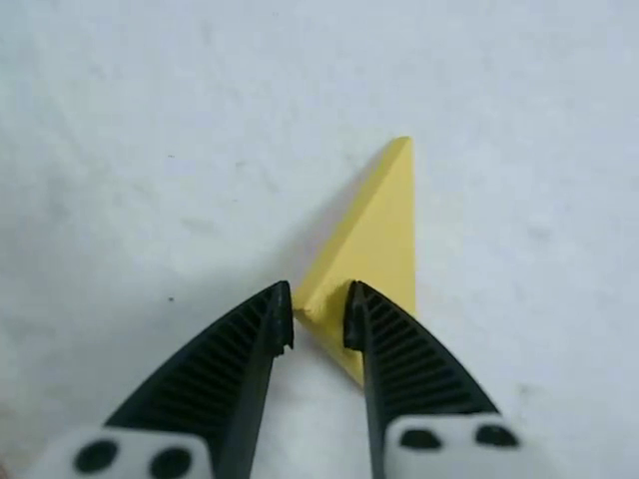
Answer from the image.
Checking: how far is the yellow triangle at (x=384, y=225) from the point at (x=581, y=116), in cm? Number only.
8
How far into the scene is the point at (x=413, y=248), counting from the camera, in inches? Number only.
6
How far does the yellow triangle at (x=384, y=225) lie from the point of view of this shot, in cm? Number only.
15
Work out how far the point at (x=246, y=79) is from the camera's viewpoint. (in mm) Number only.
154
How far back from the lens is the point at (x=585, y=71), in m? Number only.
0.15
